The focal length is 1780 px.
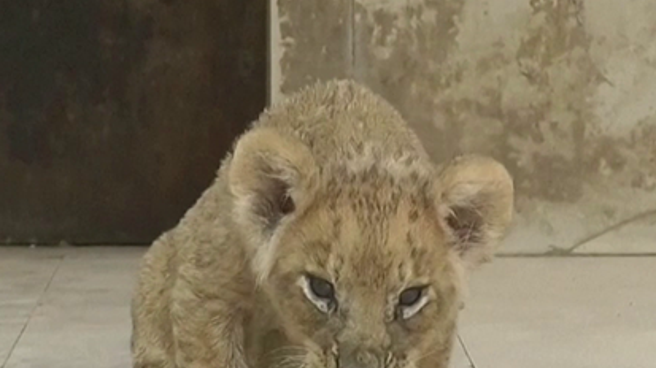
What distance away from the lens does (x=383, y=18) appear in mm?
8408

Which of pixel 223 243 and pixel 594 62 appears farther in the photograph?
pixel 594 62

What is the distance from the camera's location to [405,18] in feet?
27.6

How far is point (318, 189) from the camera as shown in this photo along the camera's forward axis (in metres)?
4.00

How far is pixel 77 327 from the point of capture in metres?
6.63

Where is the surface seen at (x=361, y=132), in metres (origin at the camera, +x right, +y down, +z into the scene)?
(0.08, -0.12, 4.26)

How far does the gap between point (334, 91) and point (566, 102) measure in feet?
13.7

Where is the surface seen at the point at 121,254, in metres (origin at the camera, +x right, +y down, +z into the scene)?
(-1.02, 0.35, 8.76)

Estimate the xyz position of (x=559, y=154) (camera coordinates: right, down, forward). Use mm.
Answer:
(1103, -139, 8507)

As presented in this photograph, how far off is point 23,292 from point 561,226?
2.64 meters

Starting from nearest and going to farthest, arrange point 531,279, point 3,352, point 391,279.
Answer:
point 391,279 → point 3,352 → point 531,279

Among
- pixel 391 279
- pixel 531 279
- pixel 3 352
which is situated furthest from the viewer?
pixel 531 279

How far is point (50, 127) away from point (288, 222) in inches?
203

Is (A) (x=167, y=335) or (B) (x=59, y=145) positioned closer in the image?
(A) (x=167, y=335)

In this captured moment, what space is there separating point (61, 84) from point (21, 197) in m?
0.61

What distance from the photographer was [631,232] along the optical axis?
8568 mm

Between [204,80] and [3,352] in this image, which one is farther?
[204,80]

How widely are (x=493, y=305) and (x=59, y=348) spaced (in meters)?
1.85

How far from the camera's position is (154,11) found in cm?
894

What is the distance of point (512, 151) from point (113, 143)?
6.65 feet

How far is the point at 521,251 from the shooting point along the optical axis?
28.1 ft

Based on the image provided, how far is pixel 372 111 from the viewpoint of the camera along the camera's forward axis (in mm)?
4395

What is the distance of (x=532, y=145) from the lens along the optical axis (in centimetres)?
850
